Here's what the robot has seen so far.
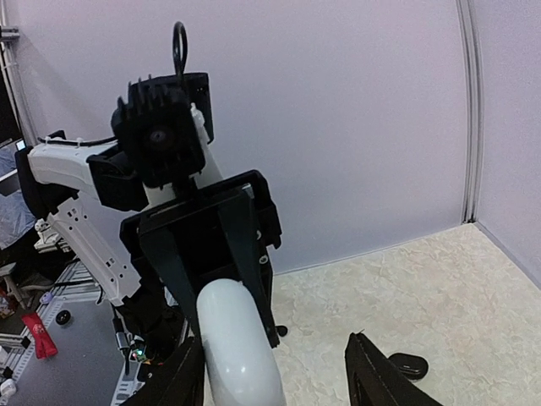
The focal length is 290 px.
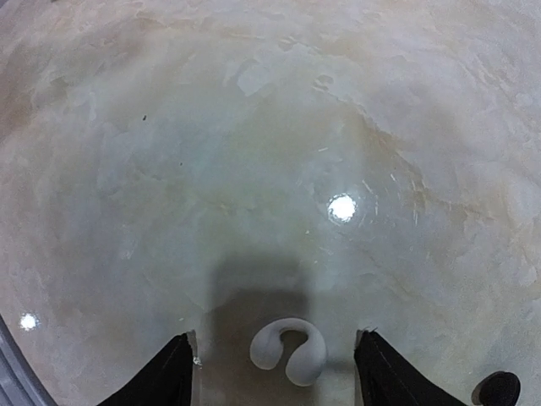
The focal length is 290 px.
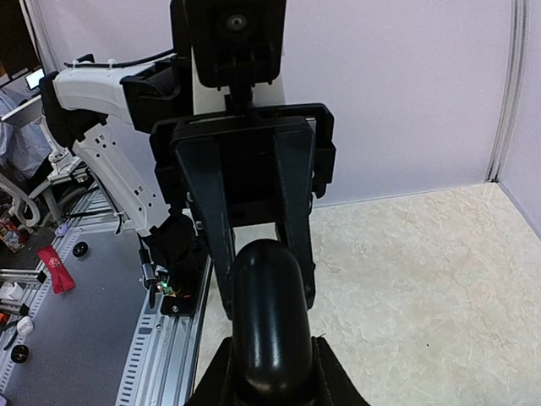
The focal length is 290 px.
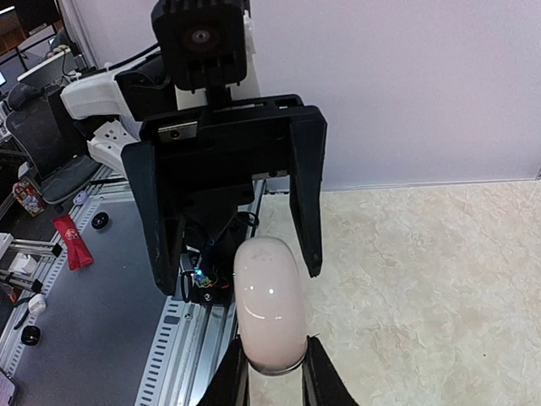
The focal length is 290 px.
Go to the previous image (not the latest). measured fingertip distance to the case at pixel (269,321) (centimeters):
3
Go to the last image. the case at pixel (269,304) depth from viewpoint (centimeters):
8
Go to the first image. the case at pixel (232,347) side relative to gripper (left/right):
left
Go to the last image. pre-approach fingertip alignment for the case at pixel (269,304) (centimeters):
0 left and 3 up
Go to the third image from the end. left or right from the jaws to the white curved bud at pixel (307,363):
right
